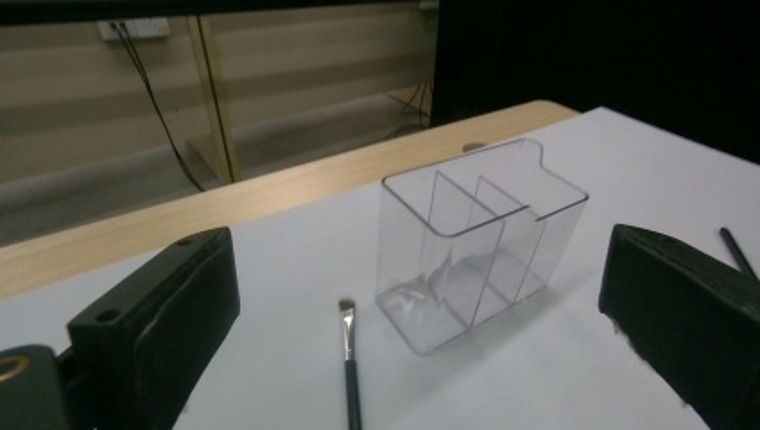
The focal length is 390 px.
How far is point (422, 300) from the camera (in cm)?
22.0
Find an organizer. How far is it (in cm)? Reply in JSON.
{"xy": [481, 242], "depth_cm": 20.2}
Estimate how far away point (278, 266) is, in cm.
30.3
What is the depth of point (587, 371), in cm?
24.4
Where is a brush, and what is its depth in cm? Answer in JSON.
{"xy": [350, 368], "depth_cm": 23.3}
